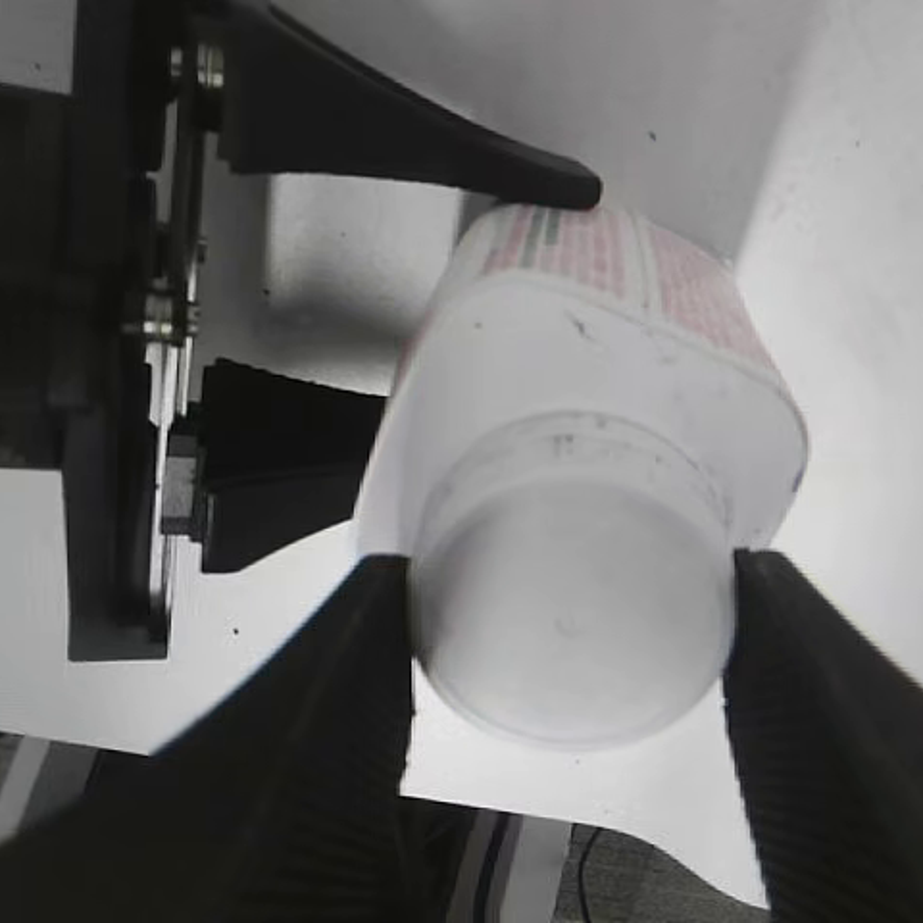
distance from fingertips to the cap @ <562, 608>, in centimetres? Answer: roughly 1.2 centimetres
